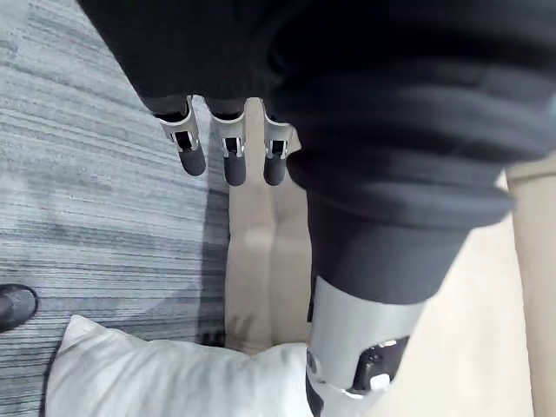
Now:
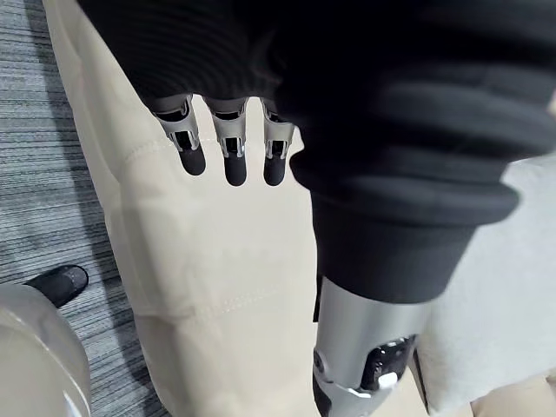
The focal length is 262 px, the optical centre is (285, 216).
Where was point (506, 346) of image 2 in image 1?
out of view
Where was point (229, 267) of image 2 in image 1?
hidden
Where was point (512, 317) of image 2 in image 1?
out of view
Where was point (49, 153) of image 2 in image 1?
hidden
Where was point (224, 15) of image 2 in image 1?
on the gripper
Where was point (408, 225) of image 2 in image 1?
on the gripper
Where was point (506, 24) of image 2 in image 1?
on the gripper
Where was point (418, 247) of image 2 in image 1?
on the gripper
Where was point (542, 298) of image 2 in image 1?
out of view
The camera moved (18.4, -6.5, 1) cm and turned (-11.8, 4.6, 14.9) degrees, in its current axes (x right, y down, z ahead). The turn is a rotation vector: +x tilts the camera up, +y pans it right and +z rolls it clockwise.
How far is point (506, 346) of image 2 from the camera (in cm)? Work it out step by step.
In image 1: out of view, so can't triangulate
Estimated depth ~ 50.7 cm
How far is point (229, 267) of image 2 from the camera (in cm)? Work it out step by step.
In image 1: hidden, so can't triangulate
Estimated depth ~ 26.4 cm
